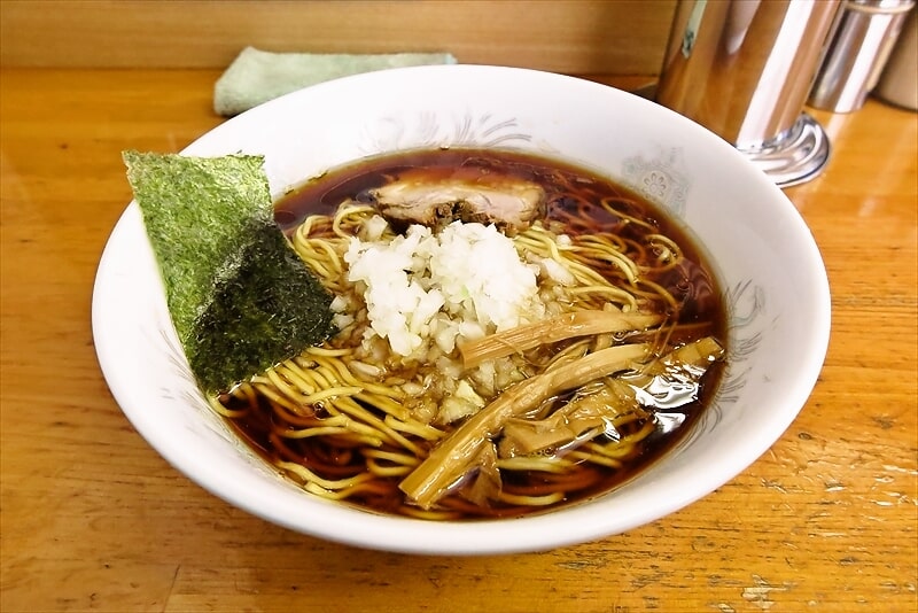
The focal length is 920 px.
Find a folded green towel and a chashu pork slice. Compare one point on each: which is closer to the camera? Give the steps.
Folded green towel: at (298, 72), depth ≈ 39.0 cm
Chashu pork slice: at (458, 201), depth ≈ 30.6 cm
Compare the depths: 30.6 < 39.0
Closer to the camera: chashu pork slice
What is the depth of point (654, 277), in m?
0.295
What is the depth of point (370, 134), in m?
0.321
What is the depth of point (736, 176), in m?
0.271
